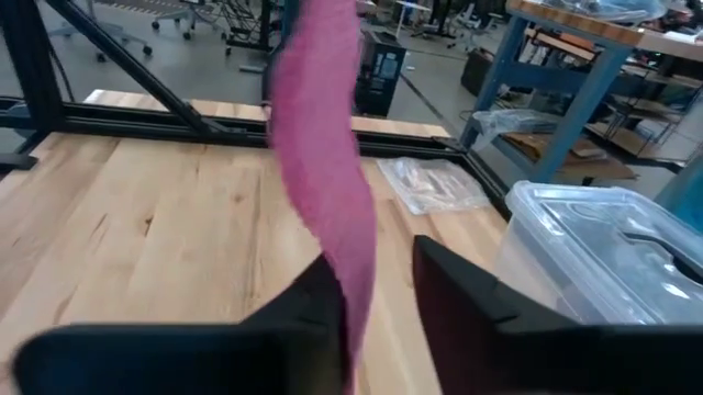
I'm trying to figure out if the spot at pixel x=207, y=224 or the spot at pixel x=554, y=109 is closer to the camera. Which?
the spot at pixel x=207, y=224

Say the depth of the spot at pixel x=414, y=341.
roughly 0.370 metres

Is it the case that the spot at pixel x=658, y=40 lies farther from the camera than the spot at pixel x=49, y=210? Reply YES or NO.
YES

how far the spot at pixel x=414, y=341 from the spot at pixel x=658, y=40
roughly 1.402 metres

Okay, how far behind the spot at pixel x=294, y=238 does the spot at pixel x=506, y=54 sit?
roughly 1.339 metres

